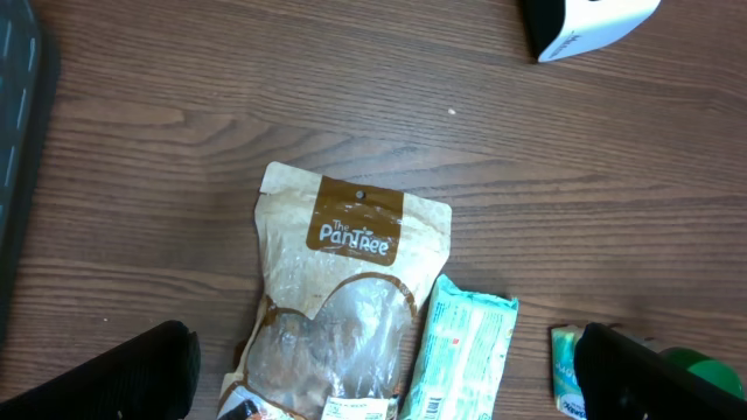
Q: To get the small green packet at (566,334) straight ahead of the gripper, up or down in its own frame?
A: Down
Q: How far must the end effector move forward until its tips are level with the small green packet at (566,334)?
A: About 181 millimeters
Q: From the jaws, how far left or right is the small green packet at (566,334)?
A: Right 170 millimeters
